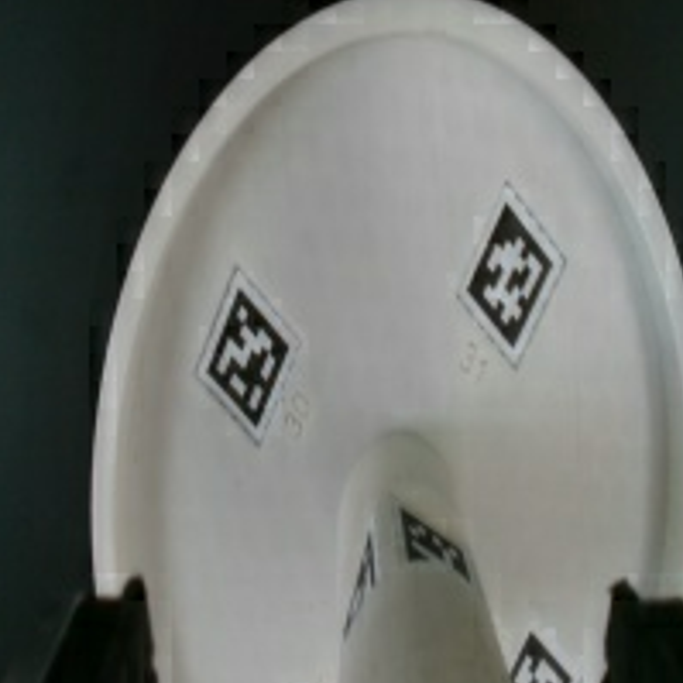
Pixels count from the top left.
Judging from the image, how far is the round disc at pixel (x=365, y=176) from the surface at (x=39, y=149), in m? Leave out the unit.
0.106
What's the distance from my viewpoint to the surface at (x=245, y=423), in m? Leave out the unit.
0.191
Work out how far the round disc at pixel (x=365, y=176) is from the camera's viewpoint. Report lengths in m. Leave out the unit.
0.179
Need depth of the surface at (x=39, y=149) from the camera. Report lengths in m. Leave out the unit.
0.176
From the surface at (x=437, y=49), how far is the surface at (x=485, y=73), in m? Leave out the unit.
0.016
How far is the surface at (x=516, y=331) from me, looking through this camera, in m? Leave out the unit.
0.187
